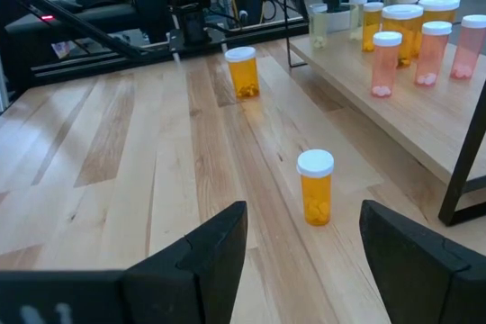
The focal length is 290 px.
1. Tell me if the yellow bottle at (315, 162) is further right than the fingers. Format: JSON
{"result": true}
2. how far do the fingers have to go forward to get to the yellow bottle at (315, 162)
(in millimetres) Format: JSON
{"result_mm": 106}
